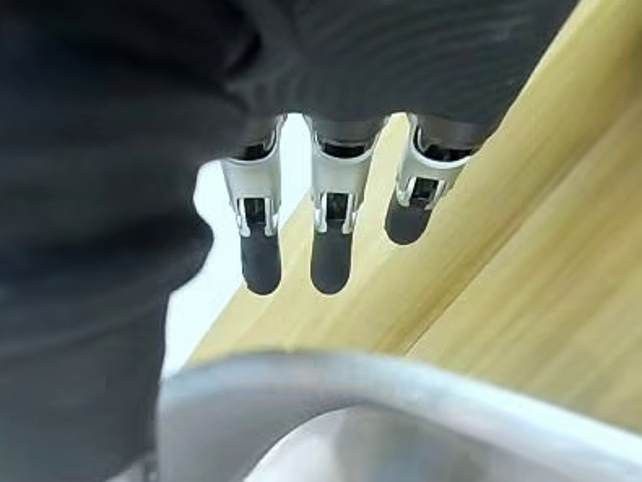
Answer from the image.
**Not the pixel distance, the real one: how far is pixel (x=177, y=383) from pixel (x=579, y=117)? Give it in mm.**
151 millimeters.

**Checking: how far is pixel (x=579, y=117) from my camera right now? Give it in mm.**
171 millimeters.

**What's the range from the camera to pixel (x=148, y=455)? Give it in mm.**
61 millimeters.

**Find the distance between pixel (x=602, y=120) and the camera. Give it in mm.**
169 millimeters.

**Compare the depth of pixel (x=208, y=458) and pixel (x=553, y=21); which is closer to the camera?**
Pixel (x=553, y=21).

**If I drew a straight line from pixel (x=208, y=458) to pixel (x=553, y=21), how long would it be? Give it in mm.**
119 millimeters.

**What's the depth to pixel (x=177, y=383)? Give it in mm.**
110 millimeters.

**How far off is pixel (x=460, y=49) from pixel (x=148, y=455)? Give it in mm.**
69 millimeters.

